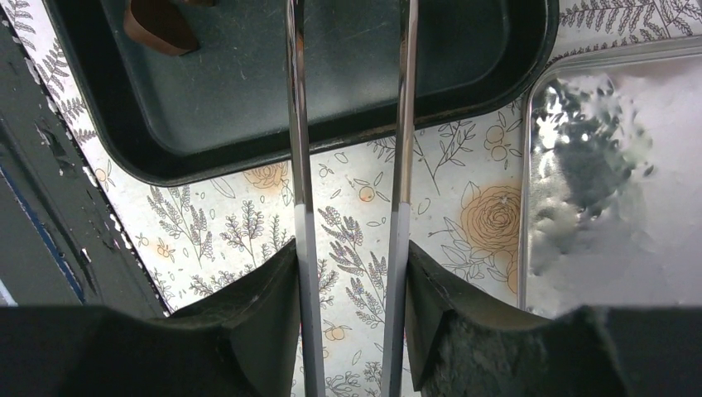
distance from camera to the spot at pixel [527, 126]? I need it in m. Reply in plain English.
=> The spot at pixel [527, 126] lies at roughly 0.185 meters from the camera.
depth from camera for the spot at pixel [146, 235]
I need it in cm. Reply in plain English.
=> From the viewpoint of this photo, the spot at pixel [146, 235] is 24.4 centimeters away.
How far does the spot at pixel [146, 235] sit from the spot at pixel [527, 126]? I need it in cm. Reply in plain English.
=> distance from the spot at pixel [527, 126] to the spot at pixel [146, 235] is roughly 24.7 centimeters
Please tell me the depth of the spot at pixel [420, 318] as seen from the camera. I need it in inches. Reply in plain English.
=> The camera is separated from the spot at pixel [420, 318] by 3.8 inches.
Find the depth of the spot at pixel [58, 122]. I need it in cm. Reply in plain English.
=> Seen from the camera, the spot at pixel [58, 122] lies at a depth of 22.9 centimeters.
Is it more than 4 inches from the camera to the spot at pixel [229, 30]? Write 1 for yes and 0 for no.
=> 1
